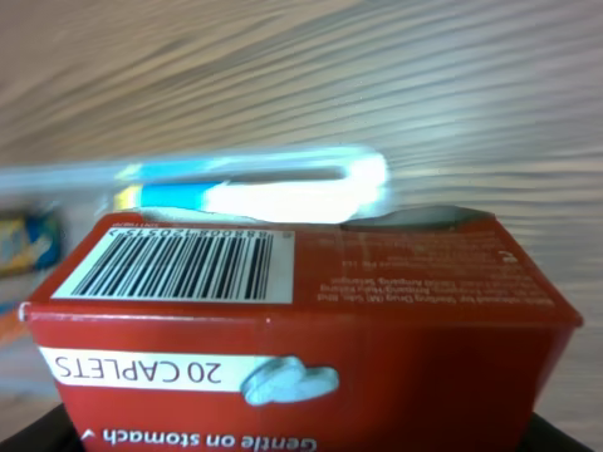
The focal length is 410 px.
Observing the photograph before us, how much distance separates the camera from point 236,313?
5.1cm

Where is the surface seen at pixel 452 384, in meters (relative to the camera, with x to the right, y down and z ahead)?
(0.020, 0.021, 0.055)

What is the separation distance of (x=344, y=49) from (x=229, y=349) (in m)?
0.267

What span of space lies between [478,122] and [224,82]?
0.179 meters

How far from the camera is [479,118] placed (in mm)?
261

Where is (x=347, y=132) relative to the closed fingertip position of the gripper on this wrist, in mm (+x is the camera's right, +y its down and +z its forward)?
(34, -99, 187)

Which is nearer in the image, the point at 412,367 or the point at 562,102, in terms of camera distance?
the point at 412,367

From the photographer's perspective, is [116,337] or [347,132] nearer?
[116,337]

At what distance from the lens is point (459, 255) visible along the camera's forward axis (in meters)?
0.062

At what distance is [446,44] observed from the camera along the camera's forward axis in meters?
0.262

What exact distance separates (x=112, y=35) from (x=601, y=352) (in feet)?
1.359

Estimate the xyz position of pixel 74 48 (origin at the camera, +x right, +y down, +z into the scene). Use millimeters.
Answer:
(-190, -149, 333)

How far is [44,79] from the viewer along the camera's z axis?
1.122ft

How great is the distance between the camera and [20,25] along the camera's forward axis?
0.345 metres

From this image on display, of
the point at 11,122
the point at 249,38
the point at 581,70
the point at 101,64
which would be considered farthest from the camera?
the point at 11,122

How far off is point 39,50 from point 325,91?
256 mm

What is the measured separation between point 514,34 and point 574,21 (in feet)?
0.106

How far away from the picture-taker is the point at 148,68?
0.317m

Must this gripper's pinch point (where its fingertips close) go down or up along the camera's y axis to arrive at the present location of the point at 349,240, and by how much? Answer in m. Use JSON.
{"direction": "up", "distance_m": 0.032}

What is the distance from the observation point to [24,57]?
34.6 centimetres

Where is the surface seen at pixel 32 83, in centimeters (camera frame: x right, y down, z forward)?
(-23.5, -12.4, 34.6)

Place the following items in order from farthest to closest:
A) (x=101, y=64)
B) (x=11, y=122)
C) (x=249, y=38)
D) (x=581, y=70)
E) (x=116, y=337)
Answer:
(x=11, y=122)
(x=101, y=64)
(x=249, y=38)
(x=581, y=70)
(x=116, y=337)

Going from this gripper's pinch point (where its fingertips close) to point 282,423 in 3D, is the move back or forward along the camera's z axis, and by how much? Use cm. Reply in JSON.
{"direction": "back", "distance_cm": 3.7}

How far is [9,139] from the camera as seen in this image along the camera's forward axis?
1.167ft

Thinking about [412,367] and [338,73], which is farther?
[338,73]

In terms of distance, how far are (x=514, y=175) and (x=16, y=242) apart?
35.6cm

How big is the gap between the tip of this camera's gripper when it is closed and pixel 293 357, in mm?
46
